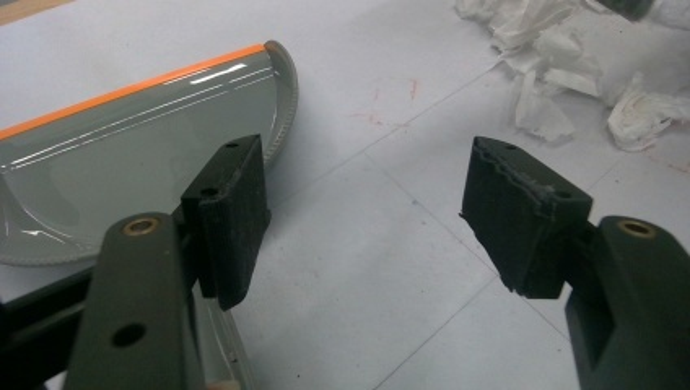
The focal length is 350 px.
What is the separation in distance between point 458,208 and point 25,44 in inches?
13.42

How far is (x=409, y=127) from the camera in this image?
0.205 meters

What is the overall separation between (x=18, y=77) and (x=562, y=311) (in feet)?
1.185

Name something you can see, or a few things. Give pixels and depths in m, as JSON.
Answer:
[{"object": "grey dustpan", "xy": [122, 138], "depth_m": 0.208}]

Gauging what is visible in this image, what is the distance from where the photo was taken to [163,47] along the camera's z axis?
26.0 centimetres

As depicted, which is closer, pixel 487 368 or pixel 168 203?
pixel 487 368

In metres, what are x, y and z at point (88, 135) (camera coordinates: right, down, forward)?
(-0.154, -0.036, 0.210)

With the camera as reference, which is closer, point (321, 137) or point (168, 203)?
point (168, 203)

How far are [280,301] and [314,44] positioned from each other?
187mm

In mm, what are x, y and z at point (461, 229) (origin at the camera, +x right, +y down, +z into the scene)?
(55, 16, 166)

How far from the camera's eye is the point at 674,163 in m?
0.181

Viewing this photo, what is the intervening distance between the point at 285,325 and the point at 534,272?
100 mm

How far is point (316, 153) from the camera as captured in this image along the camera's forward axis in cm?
19.7

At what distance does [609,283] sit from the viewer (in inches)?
2.49

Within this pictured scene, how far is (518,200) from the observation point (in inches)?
3.35

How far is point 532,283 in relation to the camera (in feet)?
0.274

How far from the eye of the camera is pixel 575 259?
0.076 metres

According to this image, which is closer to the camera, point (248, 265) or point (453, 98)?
point (248, 265)
